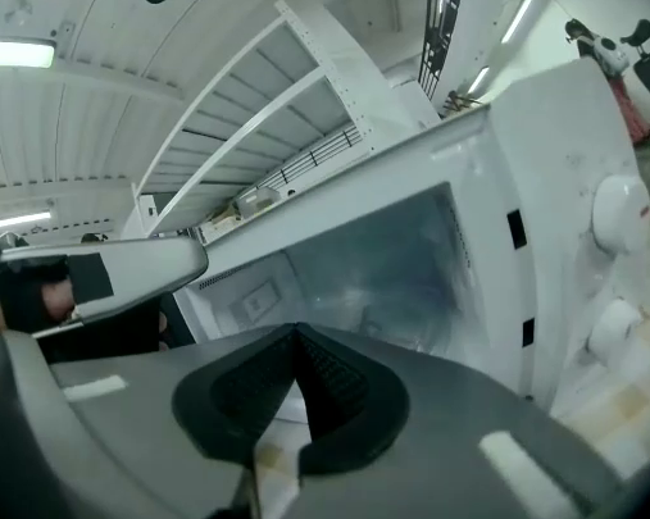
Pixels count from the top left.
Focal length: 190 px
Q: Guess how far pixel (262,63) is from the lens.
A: The camera is 0.70 meters from pixel (262,63).
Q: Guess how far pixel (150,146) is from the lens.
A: The camera is 1.69 meters from pixel (150,146).
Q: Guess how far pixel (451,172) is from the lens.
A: The camera is 0.10 meters from pixel (451,172).
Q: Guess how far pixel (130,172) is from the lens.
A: The camera is 1.93 meters from pixel (130,172).
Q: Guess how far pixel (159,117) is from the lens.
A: The camera is 1.41 meters from pixel (159,117).
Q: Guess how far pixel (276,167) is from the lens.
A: The camera is 1.31 meters from pixel (276,167).
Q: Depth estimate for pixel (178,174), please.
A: It's roughly 1.36 meters from the lens.
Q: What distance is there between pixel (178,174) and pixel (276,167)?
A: That's roughly 0.97 meters.
